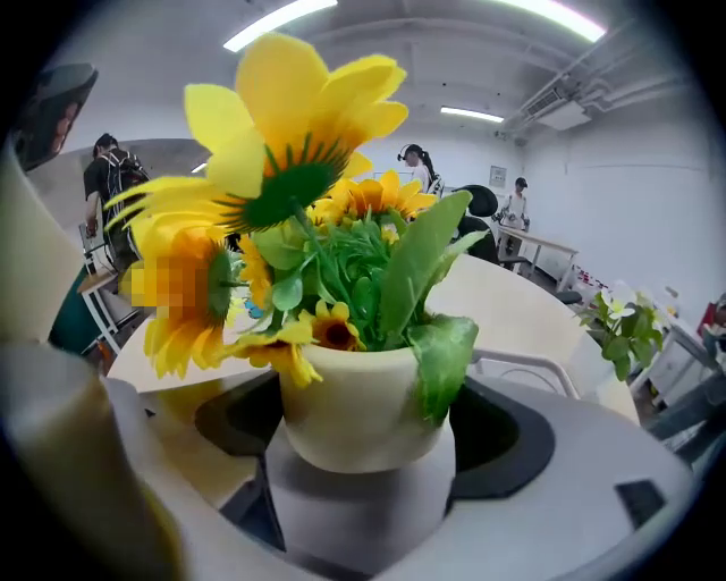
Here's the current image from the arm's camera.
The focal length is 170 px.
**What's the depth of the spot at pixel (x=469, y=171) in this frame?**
3.66 metres

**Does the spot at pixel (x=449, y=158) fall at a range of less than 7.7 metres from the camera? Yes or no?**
yes

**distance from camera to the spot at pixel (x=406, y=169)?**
4.08 metres

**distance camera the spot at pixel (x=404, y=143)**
3.75 metres

